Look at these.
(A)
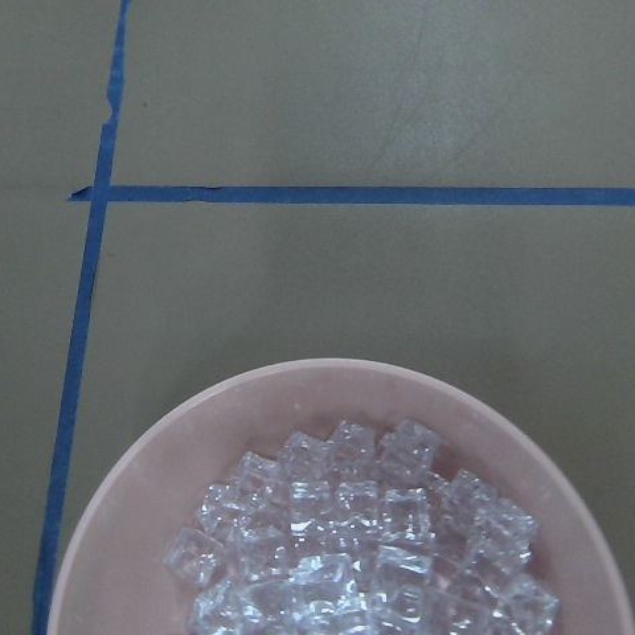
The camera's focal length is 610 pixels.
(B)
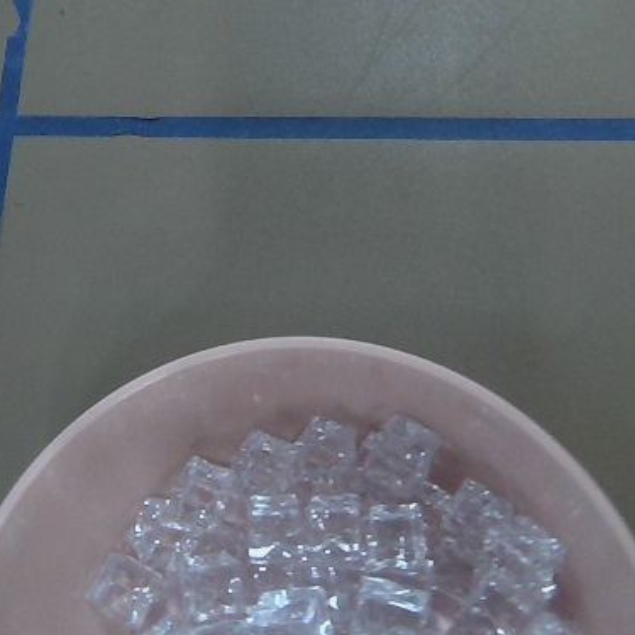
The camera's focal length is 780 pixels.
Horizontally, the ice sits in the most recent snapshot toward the left.
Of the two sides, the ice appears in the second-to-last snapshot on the left.
